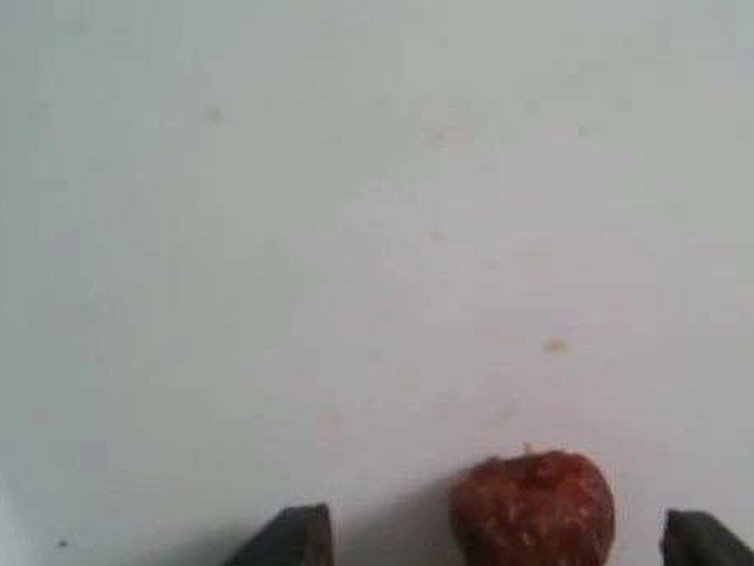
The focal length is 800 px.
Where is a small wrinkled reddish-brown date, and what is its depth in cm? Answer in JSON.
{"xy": [535, 515], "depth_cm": 11.5}
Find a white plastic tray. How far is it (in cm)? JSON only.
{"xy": [290, 232], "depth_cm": 12.5}
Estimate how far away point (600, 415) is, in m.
0.135
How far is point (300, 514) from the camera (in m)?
0.112
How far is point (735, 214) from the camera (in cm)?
13.7
